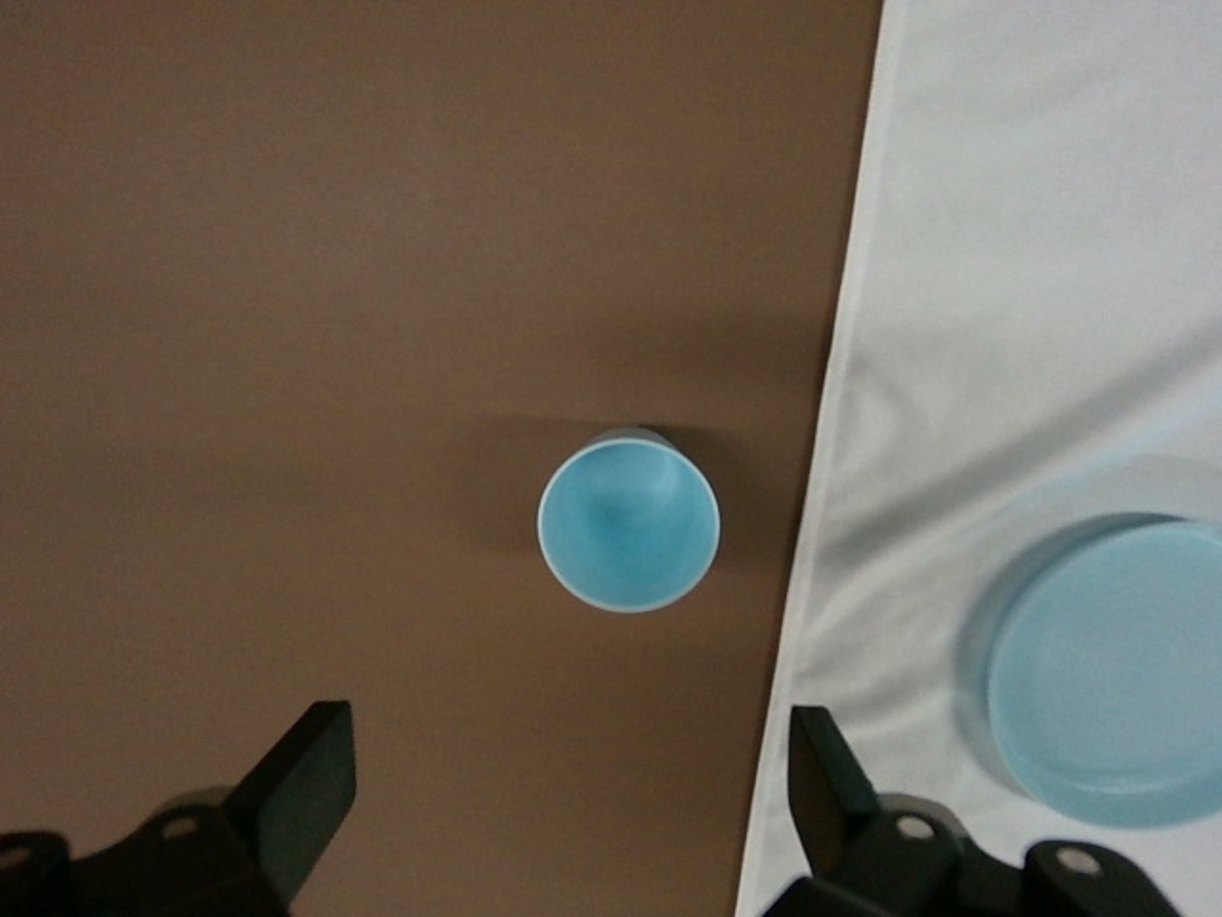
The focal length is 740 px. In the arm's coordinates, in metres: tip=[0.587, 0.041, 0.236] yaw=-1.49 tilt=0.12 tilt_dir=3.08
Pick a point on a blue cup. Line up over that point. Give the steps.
Blue cup: at (631, 524)
Going straight down, the gripper lands at: (604, 494)
Error right in the image ≈ 0.014 m
Error up in the image ≈ -0.016 m
Image right, in the arm's axes = (cos(yaw), sin(yaw)) = (cos(-1.49), sin(-1.49)) = (0.081, -0.997)
Image up, in the arm's axes = (-sin(yaw), cos(yaw)) = (0.997, 0.081)
Move = error right * image right + error up * image up = 0.014 * (0.081, -0.997) + (-0.016) * (0.997, 0.081) = (-0.015, -0.015) m
Goal = tip + move = (0.587, 0.041) + (-0.015, -0.015) = (0.572, 0.026) m
Length of the move = sqrt((-0.015)^2 + (-0.015)^2) = 0.021 m
Lined up already (within 0.02 m)? 0.021 >= 0.02, so no
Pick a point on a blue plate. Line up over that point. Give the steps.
Blue plate: at (1104, 663)
Going straight down, the gripper lands at: (604, 494)
Error right in the image ≈ 0.280 m
Error up in the image ≈ -0.102 m
Image right, in the arm's axes = (cos(yaw), sin(yaw)) = (cos(-1.49), sin(-1.49)) = (0.081, -0.997)
Image up, in the arm's axes = (-sin(yaw), cos(yaw)) = (0.997, 0.081)
Move = error right * image right + error up * image up = 0.280 * (0.081, -0.997) + (-0.102) * (0.997, 0.081) = (-0.079, -0.287) m
Goal = tip + move = (0.587, 0.041) + (-0.079, -0.287) = (0.508, -0.246) m
Length of the move = sqrt((-0.079)^2 + (-0.287)^2) = 0.298 m
Lined up already (within 0.02 m)? 0.298 >= 0.02, so no
